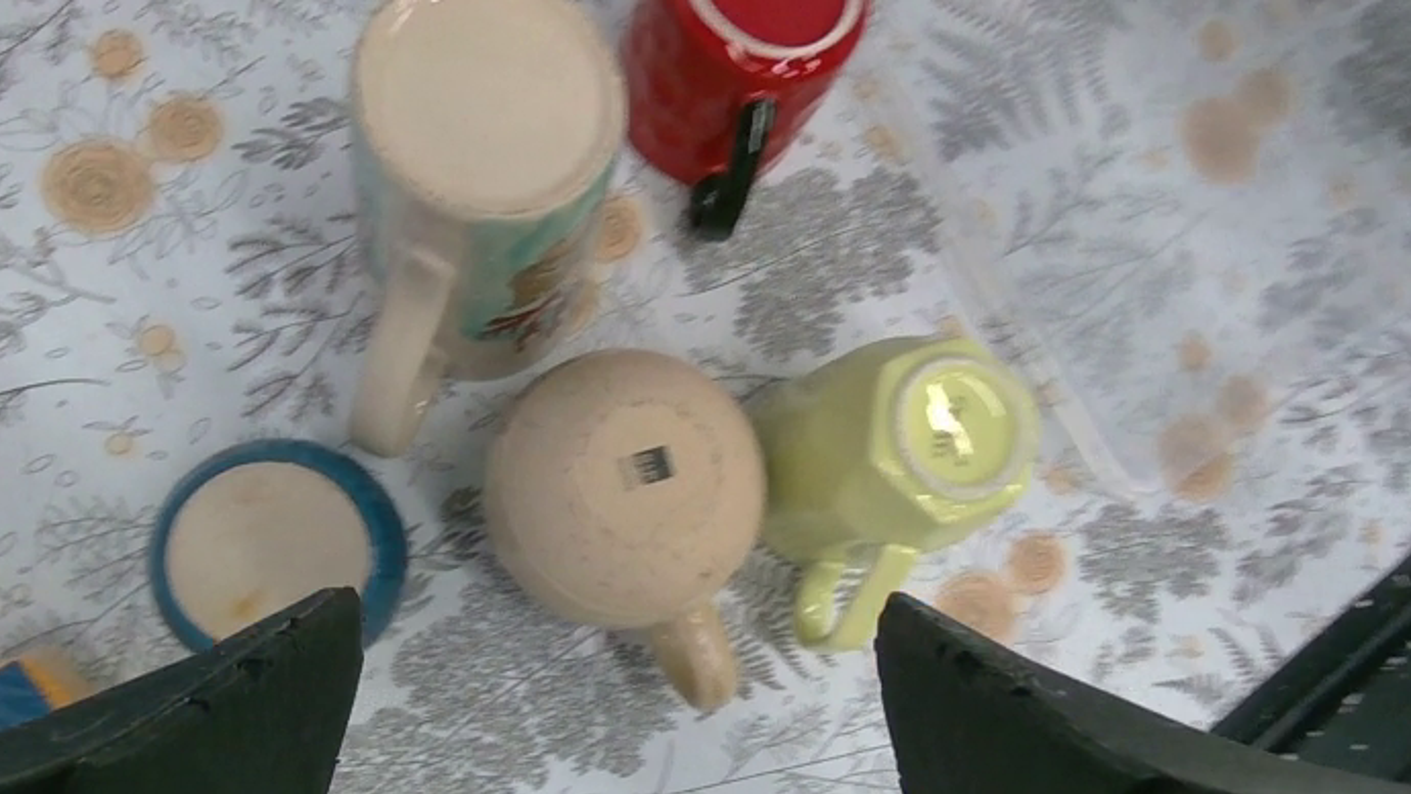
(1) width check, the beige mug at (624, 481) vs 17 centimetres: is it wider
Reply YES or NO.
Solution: NO
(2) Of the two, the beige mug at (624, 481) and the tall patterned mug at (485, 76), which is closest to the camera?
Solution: the tall patterned mug
